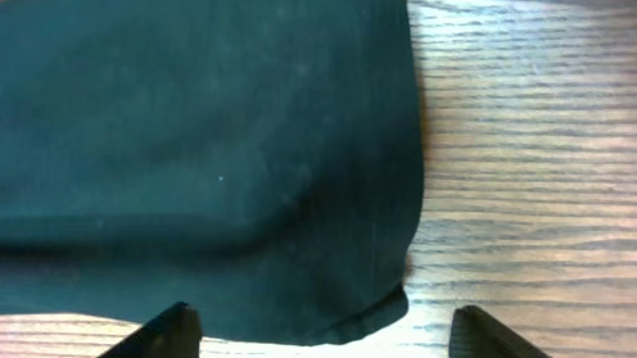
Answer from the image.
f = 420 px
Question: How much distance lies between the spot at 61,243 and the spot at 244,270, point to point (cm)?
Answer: 9.6 centimetres

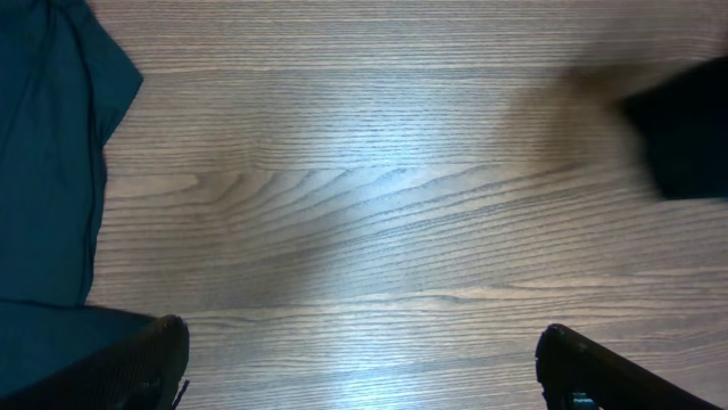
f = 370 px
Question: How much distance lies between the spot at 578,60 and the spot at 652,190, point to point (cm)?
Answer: 15.8 centimetres

